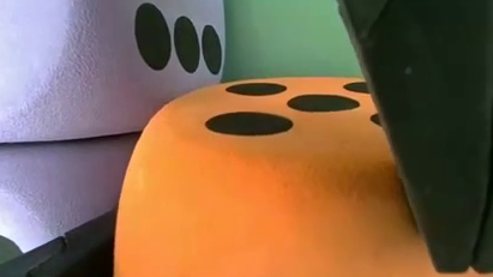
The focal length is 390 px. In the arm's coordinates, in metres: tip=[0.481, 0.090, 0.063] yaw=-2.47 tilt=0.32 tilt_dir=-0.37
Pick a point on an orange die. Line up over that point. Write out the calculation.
Orange die: at (287, 211)
Going straight down, the gripper lands at: (313, 197)
Gap right in the picture ≈ 0.000 m
Gap up in the picture ≈ 0.009 m (as if seen from straight overhead; perspective puts the point's pixel below the landing spot)
Picture right, in the arm's axes = (cos(yaw), sin(yaw)) = (cos(-2.47), sin(-2.47)) = (-0.783, -0.622)
Picture up, in the arm's axes = (-sin(yaw), cos(yaw)) = (0.622, -0.783)
Move = gap right × picture right + gap up × picture up = 0.000 × (-0.783, -0.622) + 0.009 × (0.622, -0.783) = (0.006, -0.007) m
Goal = tip + move = (0.481, 0.090) + (0.006, -0.007) = (0.487, 0.083) m
Length of the move = √(0.006² + (-0.007)²) = 0.009 m
Lined up already (within 0.02 m)? 0.009 < 0.02, so yes
